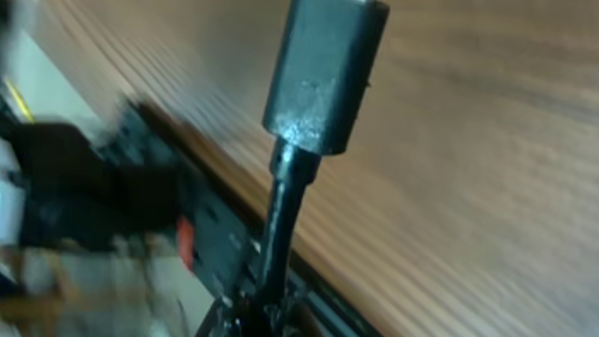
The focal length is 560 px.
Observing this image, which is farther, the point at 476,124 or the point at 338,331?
the point at 338,331

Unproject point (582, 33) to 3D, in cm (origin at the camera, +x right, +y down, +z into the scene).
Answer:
(13.8, -6.6, 27.1)

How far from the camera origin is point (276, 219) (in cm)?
8.9

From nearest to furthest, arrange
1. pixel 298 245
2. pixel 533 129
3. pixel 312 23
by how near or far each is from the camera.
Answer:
pixel 312 23 → pixel 533 129 → pixel 298 245

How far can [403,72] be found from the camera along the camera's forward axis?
1.127 feet

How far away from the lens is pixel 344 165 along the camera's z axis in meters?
0.376

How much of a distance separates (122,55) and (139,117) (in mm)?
115

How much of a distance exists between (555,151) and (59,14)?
0.695 meters

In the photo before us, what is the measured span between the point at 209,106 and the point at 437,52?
22.8 cm

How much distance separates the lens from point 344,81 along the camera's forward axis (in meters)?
0.079

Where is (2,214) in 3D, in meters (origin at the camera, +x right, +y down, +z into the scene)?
(-0.191, 0.030, 0.352)

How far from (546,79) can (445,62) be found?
59 millimetres

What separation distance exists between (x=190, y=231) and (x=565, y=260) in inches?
11.11

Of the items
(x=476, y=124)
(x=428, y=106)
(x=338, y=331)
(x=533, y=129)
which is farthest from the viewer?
(x=338, y=331)

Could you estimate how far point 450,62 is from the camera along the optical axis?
1.052ft

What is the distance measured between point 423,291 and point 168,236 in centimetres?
21.9

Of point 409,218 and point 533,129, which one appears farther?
point 409,218

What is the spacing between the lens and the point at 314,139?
8.2 centimetres

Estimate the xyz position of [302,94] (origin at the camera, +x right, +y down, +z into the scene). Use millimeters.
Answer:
(0, -11, 82)

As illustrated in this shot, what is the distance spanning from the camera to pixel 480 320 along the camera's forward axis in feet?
1.010

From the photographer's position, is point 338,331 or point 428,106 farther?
point 338,331

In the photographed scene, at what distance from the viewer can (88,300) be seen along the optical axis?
102.25 inches

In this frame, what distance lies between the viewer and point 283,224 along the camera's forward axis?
0.089 m
